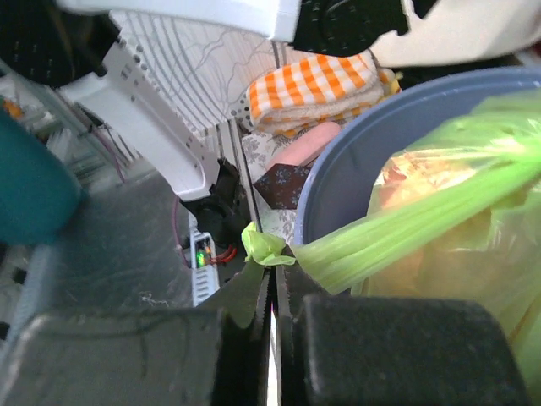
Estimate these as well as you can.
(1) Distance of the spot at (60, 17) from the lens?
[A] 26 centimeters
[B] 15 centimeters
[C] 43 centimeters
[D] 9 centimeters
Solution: [A]
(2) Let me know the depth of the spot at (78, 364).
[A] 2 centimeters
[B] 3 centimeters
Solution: [B]
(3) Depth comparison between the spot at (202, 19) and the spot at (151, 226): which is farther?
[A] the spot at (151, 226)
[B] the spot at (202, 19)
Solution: [A]
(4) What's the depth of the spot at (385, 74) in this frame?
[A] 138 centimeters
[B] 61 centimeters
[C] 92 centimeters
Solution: [B]
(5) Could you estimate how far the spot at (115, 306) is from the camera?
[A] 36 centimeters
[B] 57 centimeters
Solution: [B]
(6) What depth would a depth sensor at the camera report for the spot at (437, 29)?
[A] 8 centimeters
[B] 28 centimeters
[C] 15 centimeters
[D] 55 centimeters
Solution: [D]
